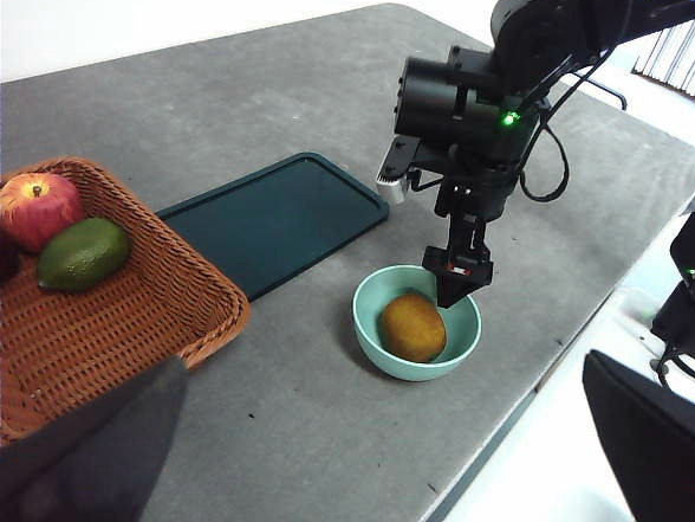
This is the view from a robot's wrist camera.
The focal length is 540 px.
Q1. Suppose a half-photo thumbnail must exclude the part of the wicker basket @ (108, 322). Which half, right or left, should it show?
A1. right

Q2. Which way should a wrist camera swing, left or right, to re-center its view from the green fruit @ (83, 253) to the brownish-orange fruit?
A2. right

Q3. After mirroring the image left-to-right, would the green fruit @ (83, 253) sit to the right or left of the brownish-orange fruit?
A3. right

Q4. Which way should the wicker basket @ (108, 322) be pushed to move it toward the middle of the photo, right or left?
A4. right

